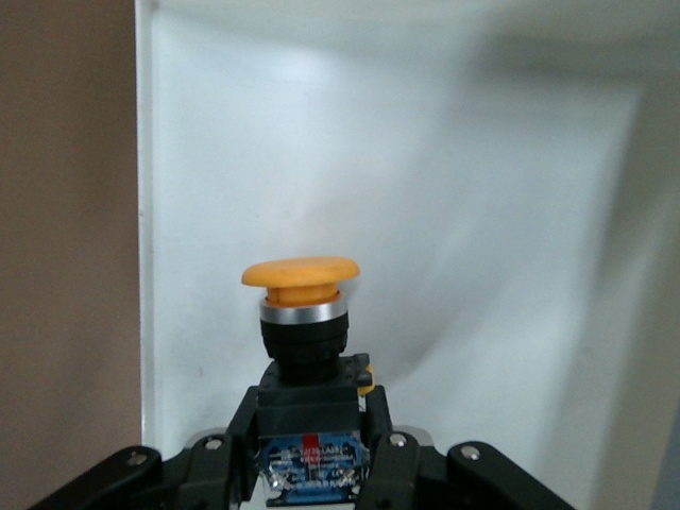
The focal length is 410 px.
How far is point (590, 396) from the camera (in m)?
0.200
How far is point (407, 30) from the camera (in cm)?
16.2
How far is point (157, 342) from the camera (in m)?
0.183
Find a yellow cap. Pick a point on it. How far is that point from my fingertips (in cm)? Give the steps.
Where the fingertips would meet: pixel (315, 406), depth ~ 16.4 cm
Yellow cap: pixel (295, 282), depth ~ 12.8 cm
Forward = object depth - fingertip depth = 12.8 - 16.4 = -3.6 cm
Right of the fingertips ~ -0.4 cm
Down from the fingertips ~ -5.2 cm
Distance = sqrt(forward**2 + right**2 + down**2) = sqrt((-3.6)**2 + (-0.4)**2 + (-5.2)**2) = 6.3 cm
